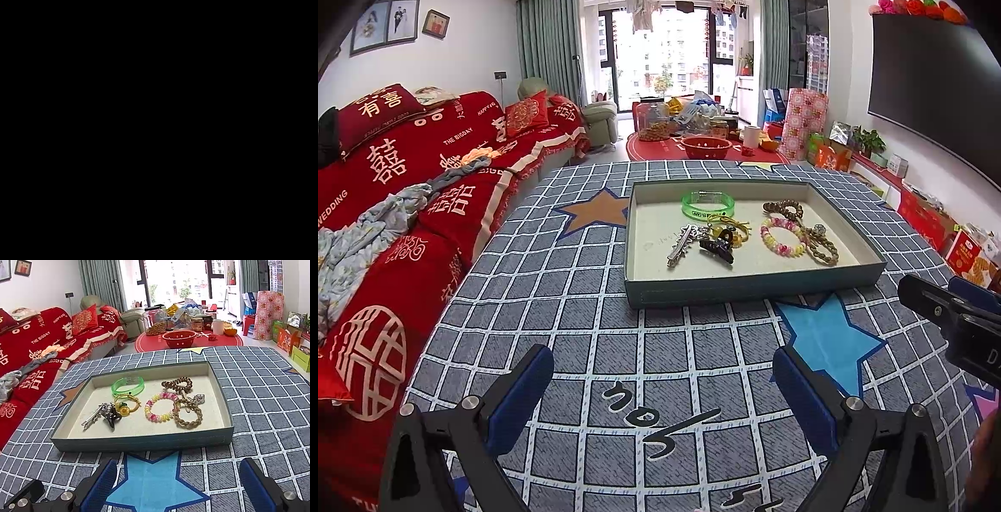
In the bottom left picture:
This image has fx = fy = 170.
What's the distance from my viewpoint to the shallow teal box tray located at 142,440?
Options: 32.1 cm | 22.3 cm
22.3 cm
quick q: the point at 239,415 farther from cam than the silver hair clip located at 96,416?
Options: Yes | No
No
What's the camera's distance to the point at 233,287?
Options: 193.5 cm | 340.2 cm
340.2 cm
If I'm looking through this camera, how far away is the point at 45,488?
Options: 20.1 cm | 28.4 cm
20.1 cm
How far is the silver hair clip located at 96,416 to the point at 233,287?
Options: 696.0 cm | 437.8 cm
437.8 cm
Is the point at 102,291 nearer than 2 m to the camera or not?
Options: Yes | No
No
